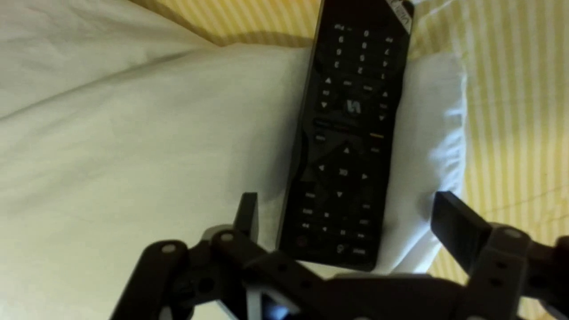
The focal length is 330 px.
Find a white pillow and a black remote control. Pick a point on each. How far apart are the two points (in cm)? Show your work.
White pillow: pixel (178, 146), depth ≈ 16.5 cm
Black remote control: pixel (344, 142), depth ≈ 17.0 cm
Gap in the image plane ≈ 8.5 cm
Depth gap = 17.0 - 16.5 = 0.5 cm
Straight-line distance = √(gap in the image plane² + depth gap²) = √(8.5² + 0.5²) = 8.5 cm
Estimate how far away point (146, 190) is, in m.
0.168
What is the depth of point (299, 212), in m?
0.166
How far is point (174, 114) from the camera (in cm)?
16.6
